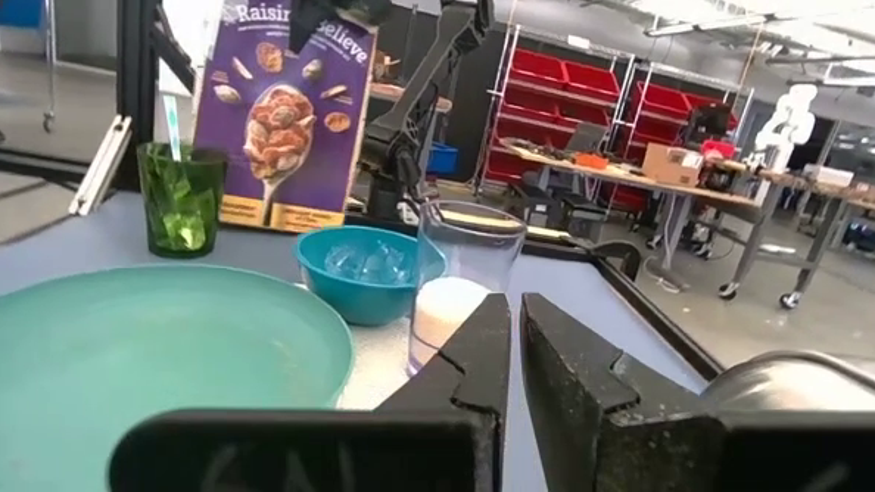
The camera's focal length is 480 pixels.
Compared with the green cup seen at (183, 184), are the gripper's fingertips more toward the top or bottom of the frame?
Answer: The gripper's fingertips are nearer the bottom of the frame than the green cup seen at (183, 184).
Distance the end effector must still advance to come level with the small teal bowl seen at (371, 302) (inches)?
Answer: 10.5 in from the fingertips.
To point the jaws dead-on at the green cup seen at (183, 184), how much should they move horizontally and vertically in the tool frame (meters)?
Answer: To line the gripper up with the green cup seen at (183, 184) in its own frame, it should move 0.276 m to the left and 0.062 m down.
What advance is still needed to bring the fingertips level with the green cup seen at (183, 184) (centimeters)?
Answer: Looks like 33.3 cm.
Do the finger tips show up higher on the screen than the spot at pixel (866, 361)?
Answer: Yes.
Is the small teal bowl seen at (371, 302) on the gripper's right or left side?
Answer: Should be left.
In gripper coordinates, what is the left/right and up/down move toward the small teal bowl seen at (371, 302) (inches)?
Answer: The in-plane displacement from the gripper axis to the small teal bowl seen at (371, 302) amounts to 3.6 in to the left and 5.8 in down.
